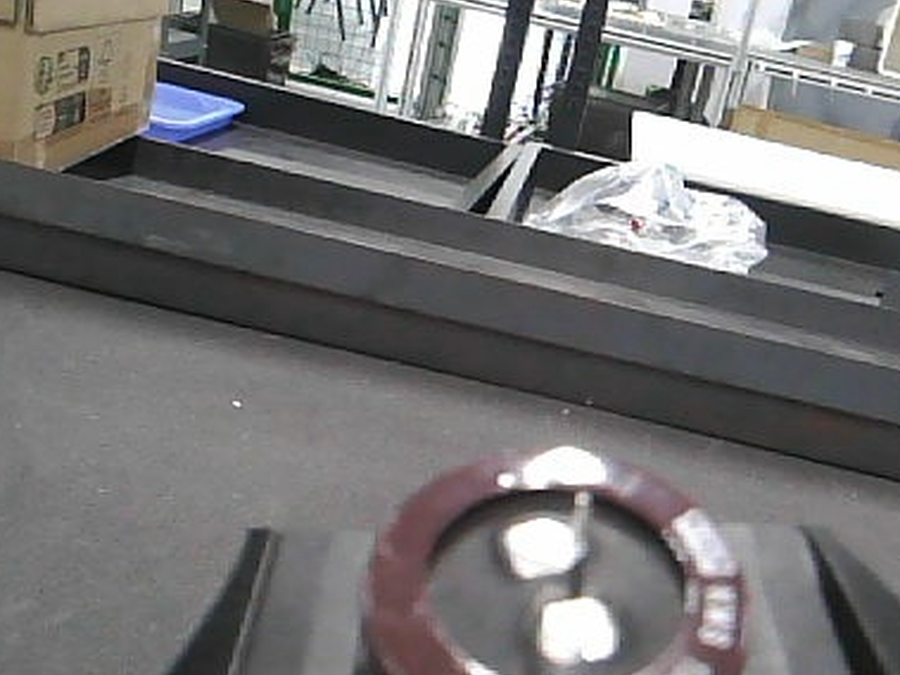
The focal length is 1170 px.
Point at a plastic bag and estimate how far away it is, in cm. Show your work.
Pixel: (639, 207)
Edge pixels: (566, 189), (763, 233)
Size in pixels = sqrt((763 - 566)^2 + (233 - 189)^2) = 202 px
Real size: about 26.4 cm
Distance from the camera = focal length * real size / size in pixels = 1170 * 26.4 / 202 = 152.9 cm
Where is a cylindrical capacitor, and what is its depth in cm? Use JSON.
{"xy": [554, 616], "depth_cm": 8.9}
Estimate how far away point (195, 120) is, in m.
1.601
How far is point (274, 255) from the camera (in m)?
0.776
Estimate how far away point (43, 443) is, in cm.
60.3
